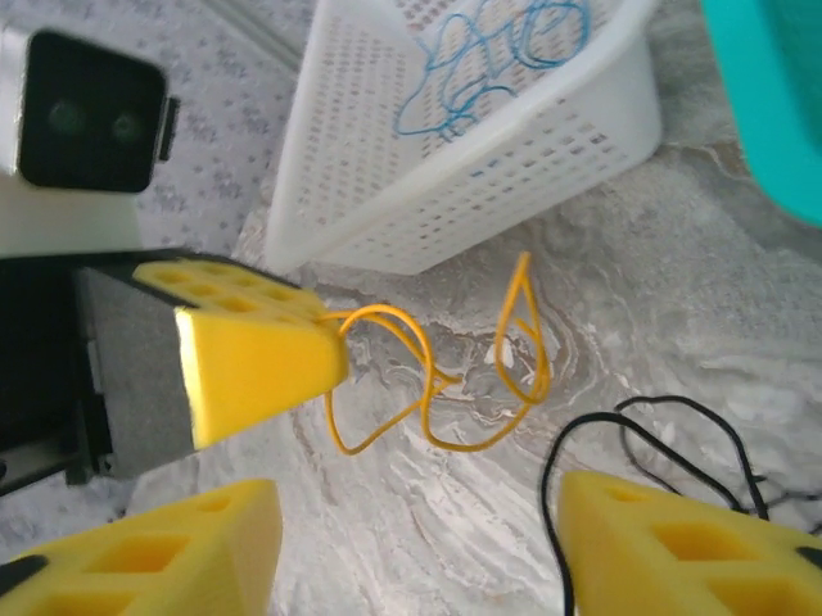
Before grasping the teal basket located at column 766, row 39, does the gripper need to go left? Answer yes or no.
No.
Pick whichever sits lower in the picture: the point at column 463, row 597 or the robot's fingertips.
The point at column 463, row 597.
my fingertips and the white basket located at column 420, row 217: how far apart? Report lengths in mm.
206 millimeters.
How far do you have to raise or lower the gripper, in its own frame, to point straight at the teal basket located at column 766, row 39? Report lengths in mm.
Up 80 millimeters.
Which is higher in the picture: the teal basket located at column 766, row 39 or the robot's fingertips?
The teal basket located at column 766, row 39.
